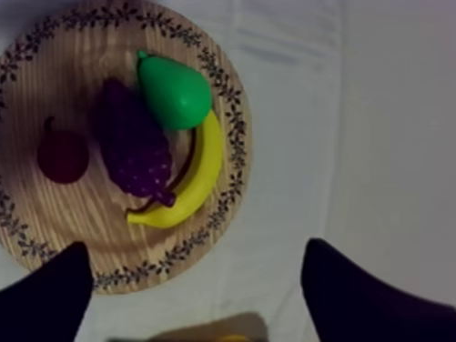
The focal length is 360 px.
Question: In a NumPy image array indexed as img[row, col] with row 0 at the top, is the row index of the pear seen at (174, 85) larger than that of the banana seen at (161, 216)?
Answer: no

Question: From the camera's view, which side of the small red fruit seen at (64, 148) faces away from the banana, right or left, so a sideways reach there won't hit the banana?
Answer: left

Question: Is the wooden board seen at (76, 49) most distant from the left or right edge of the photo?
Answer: right

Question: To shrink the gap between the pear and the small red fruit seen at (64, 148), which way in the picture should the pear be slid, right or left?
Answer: left

